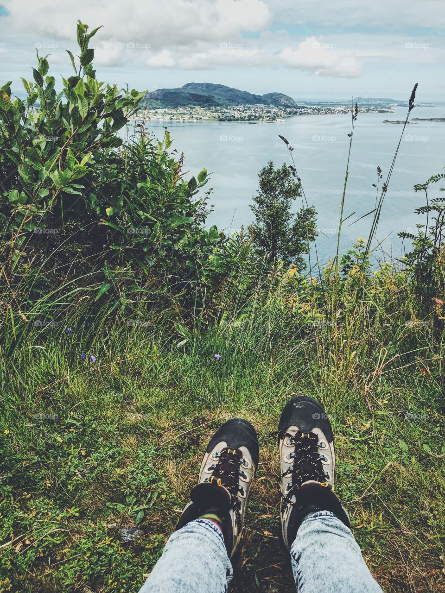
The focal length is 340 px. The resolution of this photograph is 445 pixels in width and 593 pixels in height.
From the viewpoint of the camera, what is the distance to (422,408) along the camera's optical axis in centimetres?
200

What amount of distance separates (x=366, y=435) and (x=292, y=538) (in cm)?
80

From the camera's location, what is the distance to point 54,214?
7.25 feet

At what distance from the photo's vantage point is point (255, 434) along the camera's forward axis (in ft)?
5.81

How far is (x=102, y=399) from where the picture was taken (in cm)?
191

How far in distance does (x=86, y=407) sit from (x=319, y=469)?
124 cm

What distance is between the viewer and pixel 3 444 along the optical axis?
1645 mm

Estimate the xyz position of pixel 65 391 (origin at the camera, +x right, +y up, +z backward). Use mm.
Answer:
(-869, -527, -1875)

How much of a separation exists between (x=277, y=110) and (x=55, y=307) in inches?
1110

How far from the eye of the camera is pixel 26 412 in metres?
1.76

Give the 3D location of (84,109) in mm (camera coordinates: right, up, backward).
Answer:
(-822, 1117, -2018)

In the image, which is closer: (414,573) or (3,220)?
(414,573)

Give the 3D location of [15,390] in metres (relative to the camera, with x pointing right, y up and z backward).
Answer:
(-1.11, -0.51, -1.82)

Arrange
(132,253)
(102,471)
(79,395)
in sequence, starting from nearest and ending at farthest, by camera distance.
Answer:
(102,471) → (79,395) → (132,253)

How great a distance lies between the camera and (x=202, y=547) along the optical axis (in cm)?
110

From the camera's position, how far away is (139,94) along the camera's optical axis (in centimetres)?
223

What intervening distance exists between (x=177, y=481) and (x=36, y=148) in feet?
6.60

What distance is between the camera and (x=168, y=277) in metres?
2.44

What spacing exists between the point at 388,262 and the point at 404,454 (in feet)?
5.66

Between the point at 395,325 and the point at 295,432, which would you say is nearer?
the point at 295,432

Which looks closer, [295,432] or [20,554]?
[20,554]

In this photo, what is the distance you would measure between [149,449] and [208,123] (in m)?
28.4

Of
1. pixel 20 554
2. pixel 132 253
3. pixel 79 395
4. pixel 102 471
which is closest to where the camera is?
pixel 20 554
